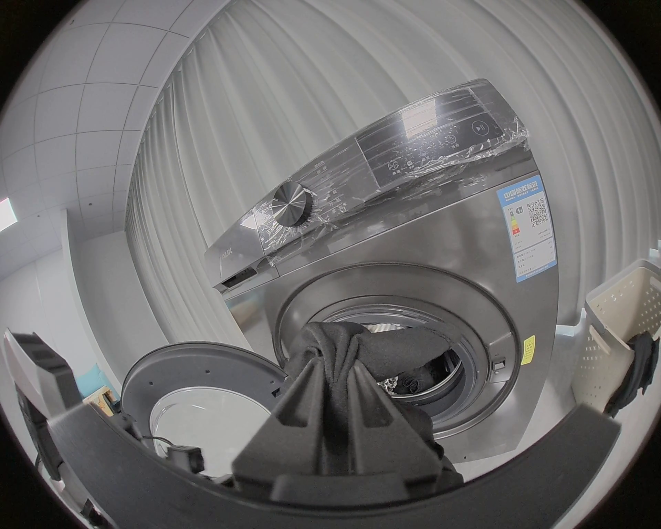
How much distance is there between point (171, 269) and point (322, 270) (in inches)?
78.27

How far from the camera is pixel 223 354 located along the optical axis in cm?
29.2

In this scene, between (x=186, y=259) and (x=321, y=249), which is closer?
(x=321, y=249)

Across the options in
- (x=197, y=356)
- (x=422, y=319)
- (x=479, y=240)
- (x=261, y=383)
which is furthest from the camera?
(x=261, y=383)

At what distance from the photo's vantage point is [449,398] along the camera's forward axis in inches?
10.50

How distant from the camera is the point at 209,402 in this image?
250 mm

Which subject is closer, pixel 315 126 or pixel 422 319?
pixel 422 319

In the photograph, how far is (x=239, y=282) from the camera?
33.8 cm

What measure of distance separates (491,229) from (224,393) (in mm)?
498

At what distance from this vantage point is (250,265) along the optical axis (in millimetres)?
294

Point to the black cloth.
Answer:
[358,351]

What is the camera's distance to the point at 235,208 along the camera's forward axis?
0.823 metres

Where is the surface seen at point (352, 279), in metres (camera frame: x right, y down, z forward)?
(0.030, 0.020, 0.246)

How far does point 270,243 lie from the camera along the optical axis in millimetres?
263

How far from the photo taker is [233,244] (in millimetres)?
311

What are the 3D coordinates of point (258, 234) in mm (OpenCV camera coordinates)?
(-117, -48, 275)

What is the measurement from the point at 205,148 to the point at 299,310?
118.0 cm

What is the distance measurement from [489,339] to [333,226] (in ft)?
0.885
